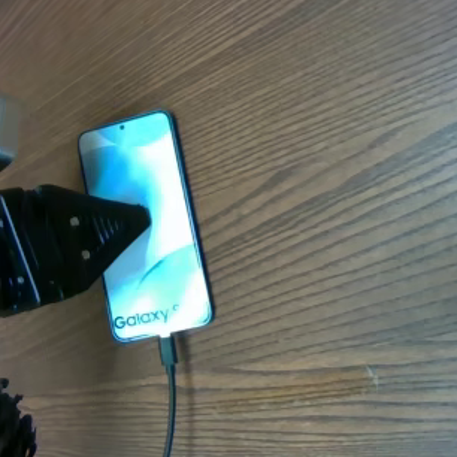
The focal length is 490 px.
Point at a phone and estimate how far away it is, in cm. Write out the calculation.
Location: (129, 151)
Opposite edges: (121, 121), (165, 335)
Size in pixels = √((165 − 121)² + (335 − 121)²) = 218 px
True size ≈ 16.6 cm
Depth = focal length × true size / size in pixels = 490 × 16.6 / 218 = 37.3 cm
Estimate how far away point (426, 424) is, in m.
0.276
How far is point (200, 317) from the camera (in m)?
0.346
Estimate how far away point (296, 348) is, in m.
0.316
